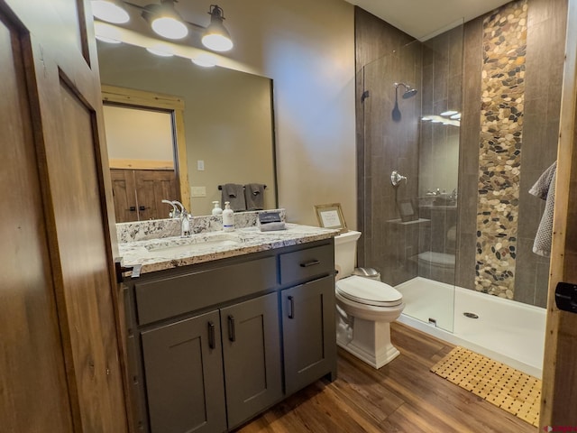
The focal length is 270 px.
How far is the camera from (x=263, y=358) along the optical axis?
1.33 metres

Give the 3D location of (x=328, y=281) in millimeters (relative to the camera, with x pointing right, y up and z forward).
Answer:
(233, -380, 1557)

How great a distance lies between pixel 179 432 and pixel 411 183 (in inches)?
108

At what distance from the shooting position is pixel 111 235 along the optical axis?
75cm

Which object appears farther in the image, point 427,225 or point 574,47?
point 427,225

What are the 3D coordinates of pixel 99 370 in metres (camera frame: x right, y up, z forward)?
(-0.37, -0.30, 0.53)

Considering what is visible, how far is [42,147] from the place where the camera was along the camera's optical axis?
1.14 feet

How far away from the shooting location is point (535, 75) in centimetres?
214

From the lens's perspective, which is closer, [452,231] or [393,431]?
[393,431]

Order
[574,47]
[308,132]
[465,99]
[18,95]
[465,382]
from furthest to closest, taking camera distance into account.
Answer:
1. [465,99]
2. [308,132]
3. [465,382]
4. [574,47]
5. [18,95]

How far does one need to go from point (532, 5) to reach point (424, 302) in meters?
2.57

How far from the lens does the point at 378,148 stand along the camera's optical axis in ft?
8.44

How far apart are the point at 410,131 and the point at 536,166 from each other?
107 centimetres

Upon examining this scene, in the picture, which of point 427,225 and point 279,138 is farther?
point 427,225

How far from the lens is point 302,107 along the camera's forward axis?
6.81 ft

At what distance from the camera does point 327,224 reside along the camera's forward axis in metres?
2.23

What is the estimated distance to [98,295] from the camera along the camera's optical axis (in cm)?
58

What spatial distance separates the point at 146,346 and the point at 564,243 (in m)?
1.39

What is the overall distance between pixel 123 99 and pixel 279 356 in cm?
159

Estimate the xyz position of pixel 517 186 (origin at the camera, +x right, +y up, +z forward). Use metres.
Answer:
(1.97, 0.26, 2.30)

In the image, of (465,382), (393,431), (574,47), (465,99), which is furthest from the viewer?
(465,99)

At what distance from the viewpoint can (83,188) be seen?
20.9 inches

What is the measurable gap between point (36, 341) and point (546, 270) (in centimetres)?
308
